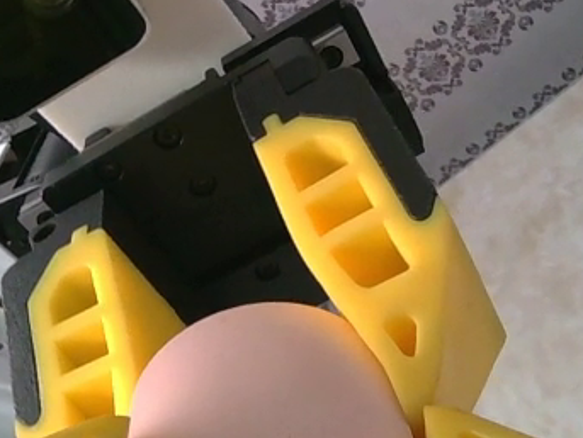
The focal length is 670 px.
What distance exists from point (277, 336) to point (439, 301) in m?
0.025

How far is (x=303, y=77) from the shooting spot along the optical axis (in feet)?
0.444

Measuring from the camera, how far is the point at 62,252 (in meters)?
0.136

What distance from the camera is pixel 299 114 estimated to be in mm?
130

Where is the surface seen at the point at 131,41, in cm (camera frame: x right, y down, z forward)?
(-3.2, -3.5, 13.0)

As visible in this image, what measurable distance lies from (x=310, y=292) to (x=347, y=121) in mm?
61

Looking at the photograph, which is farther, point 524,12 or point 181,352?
point 524,12

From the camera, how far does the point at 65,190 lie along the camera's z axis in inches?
5.95

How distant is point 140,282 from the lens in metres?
0.139

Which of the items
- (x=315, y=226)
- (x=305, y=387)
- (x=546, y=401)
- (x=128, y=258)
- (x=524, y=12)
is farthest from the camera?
(x=524, y=12)

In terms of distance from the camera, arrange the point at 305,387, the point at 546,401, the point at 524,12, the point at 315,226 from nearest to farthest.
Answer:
the point at 305,387
the point at 315,226
the point at 546,401
the point at 524,12

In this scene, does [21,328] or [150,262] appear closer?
[21,328]

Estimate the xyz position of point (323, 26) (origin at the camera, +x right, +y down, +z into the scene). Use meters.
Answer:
(0.008, -0.046, 0.156)

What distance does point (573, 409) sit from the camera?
1.440ft

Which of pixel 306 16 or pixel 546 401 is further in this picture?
pixel 546 401

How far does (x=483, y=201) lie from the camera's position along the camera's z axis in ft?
1.995

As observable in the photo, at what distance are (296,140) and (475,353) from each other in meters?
0.050

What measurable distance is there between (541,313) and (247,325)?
43.8cm

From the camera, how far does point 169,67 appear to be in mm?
160

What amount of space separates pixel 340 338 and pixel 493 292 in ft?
1.531

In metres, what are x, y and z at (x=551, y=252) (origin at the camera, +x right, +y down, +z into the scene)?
(0.201, 0.025, 0.521)

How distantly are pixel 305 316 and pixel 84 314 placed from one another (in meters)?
0.045

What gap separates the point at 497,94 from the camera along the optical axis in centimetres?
68.2
